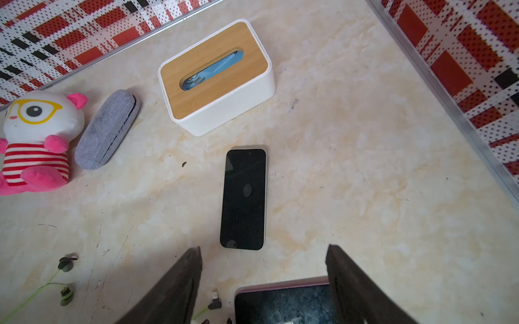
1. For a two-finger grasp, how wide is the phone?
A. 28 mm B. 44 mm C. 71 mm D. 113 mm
C.
